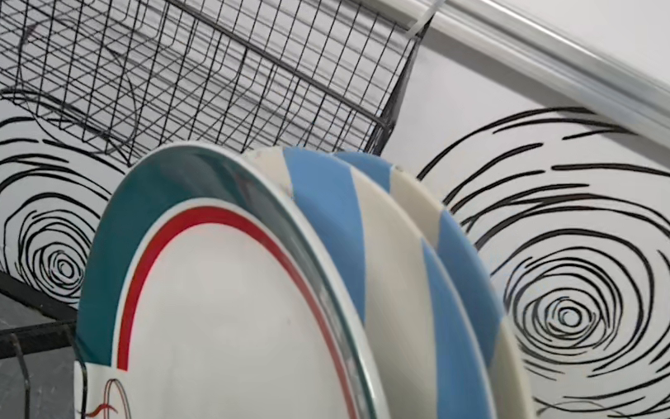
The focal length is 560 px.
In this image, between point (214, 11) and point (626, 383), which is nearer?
point (214, 11)

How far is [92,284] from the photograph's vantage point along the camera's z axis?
0.816 feet

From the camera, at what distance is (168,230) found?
0.700 ft

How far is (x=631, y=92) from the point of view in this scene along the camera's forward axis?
1.181 ft

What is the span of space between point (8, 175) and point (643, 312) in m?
0.607

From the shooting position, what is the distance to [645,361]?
48.0cm

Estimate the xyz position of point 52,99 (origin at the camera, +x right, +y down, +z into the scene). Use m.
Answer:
(-0.263, -0.095, 0.513)

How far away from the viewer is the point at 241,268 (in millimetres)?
187

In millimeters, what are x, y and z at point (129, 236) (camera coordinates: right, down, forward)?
(-87, 11, 231)

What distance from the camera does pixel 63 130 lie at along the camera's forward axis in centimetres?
52.7

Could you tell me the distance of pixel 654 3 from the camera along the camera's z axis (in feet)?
1.189

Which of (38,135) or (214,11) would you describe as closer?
(214,11)

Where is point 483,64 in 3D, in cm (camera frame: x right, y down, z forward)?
(10.7, -9.8, 40.8)

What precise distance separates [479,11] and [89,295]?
0.278 meters

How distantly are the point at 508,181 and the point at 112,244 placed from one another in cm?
31.2

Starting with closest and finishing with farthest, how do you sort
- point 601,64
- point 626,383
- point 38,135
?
point 601,64 < point 626,383 < point 38,135

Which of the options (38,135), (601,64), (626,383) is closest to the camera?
(601,64)

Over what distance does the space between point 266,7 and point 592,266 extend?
0.320 metres

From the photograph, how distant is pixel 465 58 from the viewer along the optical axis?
1.343 feet

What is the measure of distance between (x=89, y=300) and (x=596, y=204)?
0.368 meters

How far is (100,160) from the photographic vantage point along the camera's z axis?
53.2 cm

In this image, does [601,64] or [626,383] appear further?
[626,383]

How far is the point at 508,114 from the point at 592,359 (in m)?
0.227
